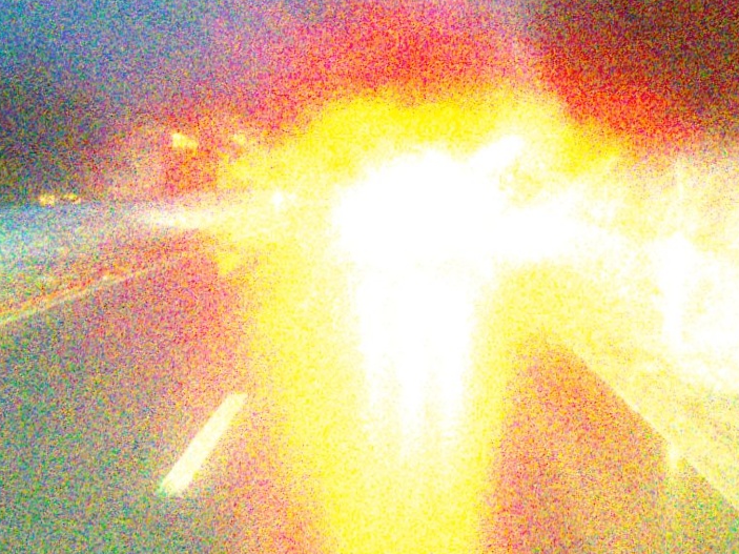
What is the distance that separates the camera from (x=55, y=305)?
20.0 metres

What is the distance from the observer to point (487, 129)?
212ft

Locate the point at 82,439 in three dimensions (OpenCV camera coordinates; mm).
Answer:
(-1658, 893, 9956)

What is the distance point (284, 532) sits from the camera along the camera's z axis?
291 inches

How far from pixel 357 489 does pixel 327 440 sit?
1648mm

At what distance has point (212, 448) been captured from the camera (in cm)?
970

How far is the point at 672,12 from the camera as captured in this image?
1617 inches

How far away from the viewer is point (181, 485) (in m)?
8.64

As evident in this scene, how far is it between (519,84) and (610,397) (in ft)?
173

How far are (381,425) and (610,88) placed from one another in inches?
1731

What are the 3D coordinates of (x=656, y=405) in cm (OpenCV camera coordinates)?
(195, 83, 1153)

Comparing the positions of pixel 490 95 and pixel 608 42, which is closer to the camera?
pixel 608 42

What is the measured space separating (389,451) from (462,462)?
710mm

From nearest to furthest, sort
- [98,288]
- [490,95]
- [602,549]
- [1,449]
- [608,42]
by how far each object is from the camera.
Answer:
[602,549], [1,449], [98,288], [608,42], [490,95]

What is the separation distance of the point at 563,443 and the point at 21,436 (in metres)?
3.17

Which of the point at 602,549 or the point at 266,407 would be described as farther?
the point at 266,407

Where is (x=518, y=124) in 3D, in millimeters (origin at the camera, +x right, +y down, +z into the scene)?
(5729, -5573, 64608)

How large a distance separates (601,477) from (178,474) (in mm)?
2192

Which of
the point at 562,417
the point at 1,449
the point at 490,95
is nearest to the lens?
the point at 1,449

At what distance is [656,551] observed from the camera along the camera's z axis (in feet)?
23.2

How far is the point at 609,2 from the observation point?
49660 mm

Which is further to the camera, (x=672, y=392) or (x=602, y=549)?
(x=672, y=392)

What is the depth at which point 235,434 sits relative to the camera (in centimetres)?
1035
